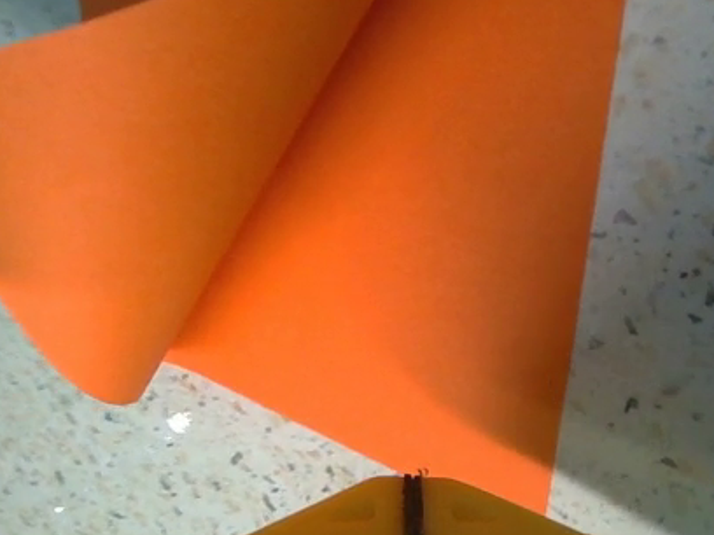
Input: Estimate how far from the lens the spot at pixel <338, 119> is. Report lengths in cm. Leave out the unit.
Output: 10
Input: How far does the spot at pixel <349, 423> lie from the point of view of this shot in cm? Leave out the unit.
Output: 12
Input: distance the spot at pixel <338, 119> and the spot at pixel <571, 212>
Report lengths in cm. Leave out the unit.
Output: 4
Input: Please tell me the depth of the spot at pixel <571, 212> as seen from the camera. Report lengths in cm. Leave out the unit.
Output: 8
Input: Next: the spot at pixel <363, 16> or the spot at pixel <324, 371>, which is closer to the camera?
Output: spot at pixel <363, 16>
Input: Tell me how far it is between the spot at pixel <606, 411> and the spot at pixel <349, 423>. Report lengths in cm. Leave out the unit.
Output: 5
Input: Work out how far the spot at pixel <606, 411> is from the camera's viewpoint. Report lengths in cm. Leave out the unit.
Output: 9
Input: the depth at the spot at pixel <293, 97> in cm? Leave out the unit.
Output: 9
